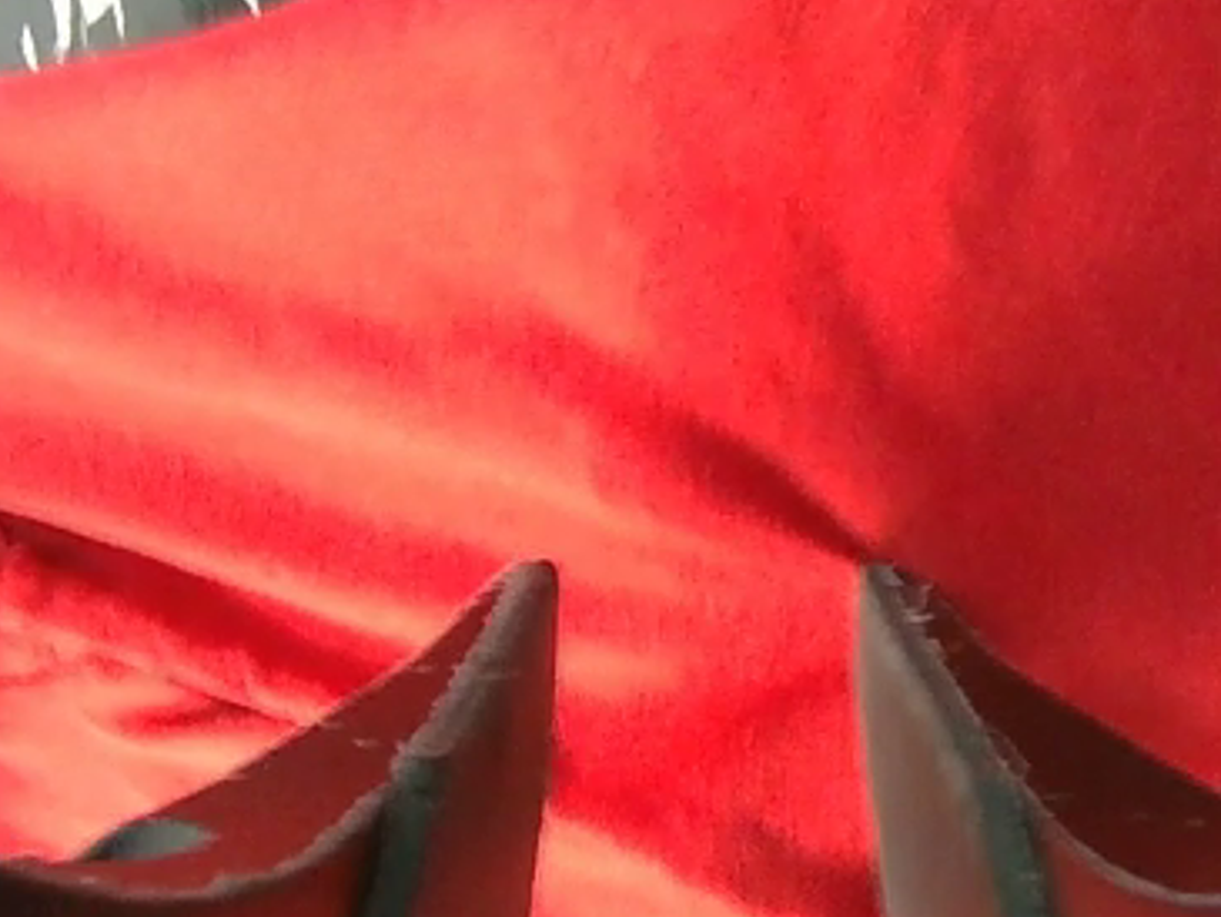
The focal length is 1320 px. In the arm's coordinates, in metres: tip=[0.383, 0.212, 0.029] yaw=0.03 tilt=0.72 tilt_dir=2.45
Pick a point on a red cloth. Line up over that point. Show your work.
Red cloth: at (1179, 202)
Going straight down, the gripper lands at: (731, 574)
Offset right in the picture ≈ 0.046 m
Offset up in the picture ≈ 0.051 m
Picture right, in the arm's axes = (cos(yaw), sin(yaw)) = (cos(0.03), sin(0.03)) = (1.000, 0.030)
Picture up, in the arm's axes = (-sin(yaw), cos(yaw)) = (-0.030, 1.000)
Move = offset right * picture right + offset up * picture up = 0.046 * (1.000, 0.030) + 0.051 * (-0.030, 1.000) = (0.044, 0.052) m
Target = tip + move = (0.383, 0.212) + (0.044, 0.052) = (0.427, 0.264) m
Distance to move = sqrt(0.044^2 + 0.052^2) = 0.068 m
Lined up before moving (within 0.02 m)? 0.068 >= 0.02, so no
